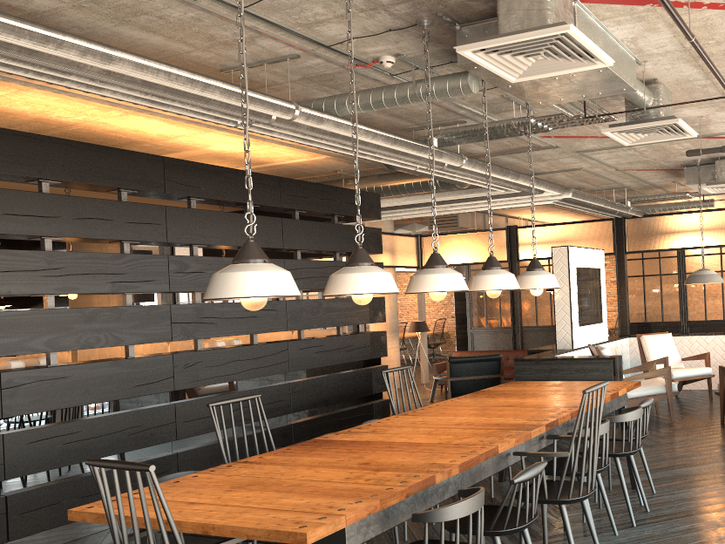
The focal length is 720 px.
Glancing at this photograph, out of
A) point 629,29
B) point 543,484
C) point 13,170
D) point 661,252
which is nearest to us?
point 543,484

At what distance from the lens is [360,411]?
26.2 ft

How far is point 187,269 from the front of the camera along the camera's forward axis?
21.2 ft

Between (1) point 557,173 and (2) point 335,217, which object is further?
(1) point 557,173

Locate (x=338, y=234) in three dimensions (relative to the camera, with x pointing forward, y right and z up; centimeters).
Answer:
(791, -22, 38)

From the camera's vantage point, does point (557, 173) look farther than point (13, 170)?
Yes

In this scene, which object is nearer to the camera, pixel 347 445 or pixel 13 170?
pixel 347 445

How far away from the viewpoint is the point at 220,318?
668cm

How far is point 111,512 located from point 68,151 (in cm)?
359

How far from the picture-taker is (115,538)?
2.80 meters

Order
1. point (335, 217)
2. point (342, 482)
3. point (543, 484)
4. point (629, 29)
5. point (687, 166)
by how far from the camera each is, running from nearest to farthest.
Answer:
point (342, 482)
point (543, 484)
point (629, 29)
point (335, 217)
point (687, 166)

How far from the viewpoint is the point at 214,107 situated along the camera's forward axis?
4.70 metres

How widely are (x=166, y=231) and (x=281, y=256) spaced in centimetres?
271

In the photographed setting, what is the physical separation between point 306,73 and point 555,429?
2.95m

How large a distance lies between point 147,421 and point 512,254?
7.71 m

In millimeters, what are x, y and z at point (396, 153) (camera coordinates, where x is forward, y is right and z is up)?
(6059, 277, 960)

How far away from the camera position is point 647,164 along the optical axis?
8583 millimetres

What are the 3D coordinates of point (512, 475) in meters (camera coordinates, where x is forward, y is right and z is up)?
(5.99, 1.23, -1.72)

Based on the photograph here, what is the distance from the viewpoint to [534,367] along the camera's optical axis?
7684 mm

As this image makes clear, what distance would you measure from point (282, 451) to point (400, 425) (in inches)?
29.5

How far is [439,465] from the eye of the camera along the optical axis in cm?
319

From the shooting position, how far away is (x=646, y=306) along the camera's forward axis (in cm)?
1198

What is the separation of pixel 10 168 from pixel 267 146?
102 inches
